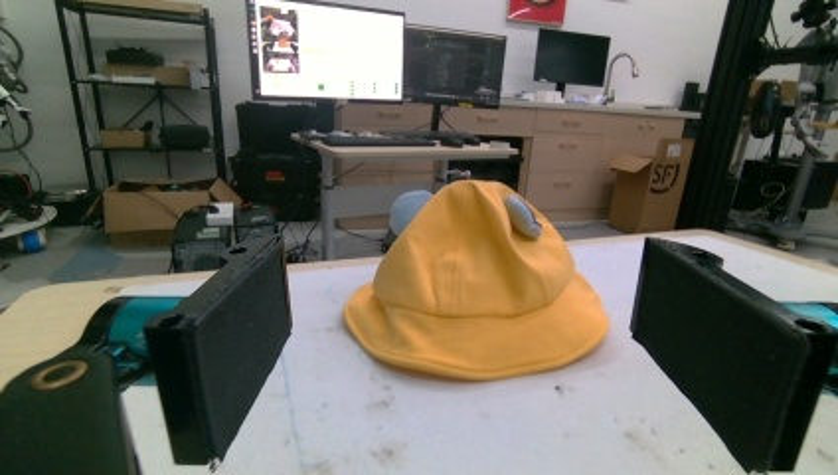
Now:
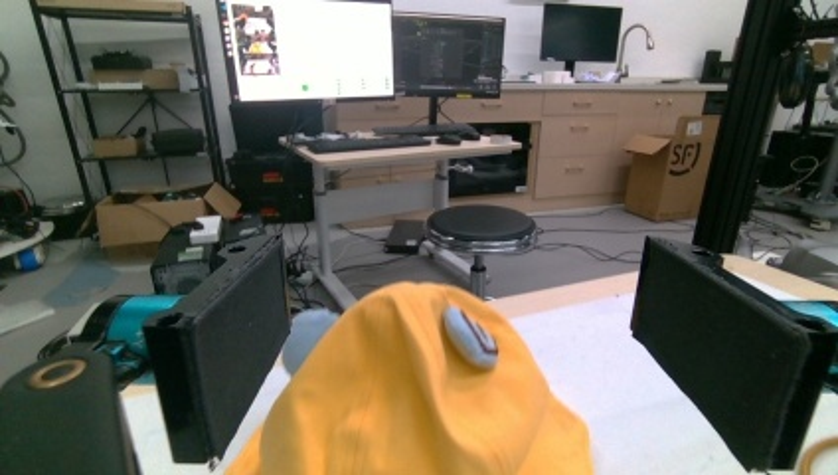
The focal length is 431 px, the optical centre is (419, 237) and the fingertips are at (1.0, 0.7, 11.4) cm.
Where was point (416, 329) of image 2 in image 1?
[492, 200]
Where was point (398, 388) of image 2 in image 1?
[476, 240]
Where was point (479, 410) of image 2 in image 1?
[532, 257]
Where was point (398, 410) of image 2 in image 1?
[478, 252]
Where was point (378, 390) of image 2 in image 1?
[462, 242]
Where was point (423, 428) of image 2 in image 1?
[497, 261]
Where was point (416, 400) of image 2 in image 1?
[491, 246]
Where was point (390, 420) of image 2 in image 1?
[473, 257]
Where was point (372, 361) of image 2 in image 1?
[457, 225]
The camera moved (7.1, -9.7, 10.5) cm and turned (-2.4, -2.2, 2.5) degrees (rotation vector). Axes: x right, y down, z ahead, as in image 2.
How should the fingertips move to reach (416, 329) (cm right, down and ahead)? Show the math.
Match in image 1: (492, 200)
Lens distortion: small
Corrected for the turn = (492, 200) rotated by (2.4, 2.2, -2.5) degrees = (507, 178)
Shift in y = 178 − 329 = -151 px
Pixels from centre = 178 − 237 = -59 px
Depth = (focal length × move down − pixels from centre × move ahead) / shift = (431 × (-9.7) − (-59) × 10.5) / (-151) = (-4180.7 − (-619.5)) / (-151) = -3561.2 / (-151) = 23.6 cm
Right of the camera = (x − centre x) × depth / focal length = (416 − 419) × 23.6 / 431 = -0.2 cm
Down from the camera = (y − centre y) × depth / focal length = (329 − 237) × 23.6 / 431 = 5.0 cm
Offset = (right, down, depth) − fingertips = (-0.2, 5.0, 23.6) − (1.0, 0.7, 11.4) = (-1.2, 4.3, 12.2) cm
If I closed now, would that point be between the fingertips? no
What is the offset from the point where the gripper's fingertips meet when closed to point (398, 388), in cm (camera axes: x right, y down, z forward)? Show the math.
Match in image 1: (476, 240)
Lens distortion: small
Corrected for the turn = (476, 240) rotated by (2.4, 2.2, -2.5) degrees = (493, 219)
Shift in y = 219 − 388 = -169 px
Pixels from centre = 219 − 237 = -18 px
Depth = (focal length × move down − pixels from centre × move ahead) / shift = (431 × (-9.7) − (-18) × 10.5) / (-169) = (-4180.7 − (-189)) / (-169) = -3991.7 / (-169) = 23.6 cm
Right of the camera = (x − centre x) × depth / focal length = (398 − 419) × 23.6 / 431 = -1.1 cm
Down from the camera = (y − centre y) × depth / focal length = (388 − 237) × 23.6 / 431 = 8.3 cm
Offset = (right, down, depth) − fingertips = (-1.1, 8.3, 23.6) − (1.0, 0.7, 11.4) = (-2.1, 7.6, 12.2) cm
If I closed now, would that point be between the fingertips? no
